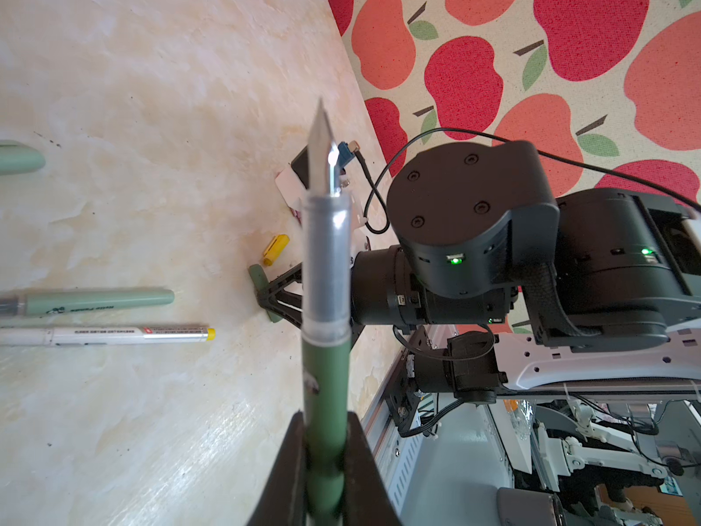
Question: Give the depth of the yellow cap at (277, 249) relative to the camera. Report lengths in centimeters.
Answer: Looks like 31.1cm.

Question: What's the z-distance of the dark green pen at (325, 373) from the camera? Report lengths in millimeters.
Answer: Its depth is about 67mm.

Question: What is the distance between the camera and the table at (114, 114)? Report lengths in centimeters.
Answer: It's 21.1cm away.

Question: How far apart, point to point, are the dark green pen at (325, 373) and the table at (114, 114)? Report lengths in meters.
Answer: Around 0.265m, point to point.

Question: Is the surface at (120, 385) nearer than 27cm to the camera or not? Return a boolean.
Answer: true

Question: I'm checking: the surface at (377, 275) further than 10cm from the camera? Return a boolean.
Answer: true

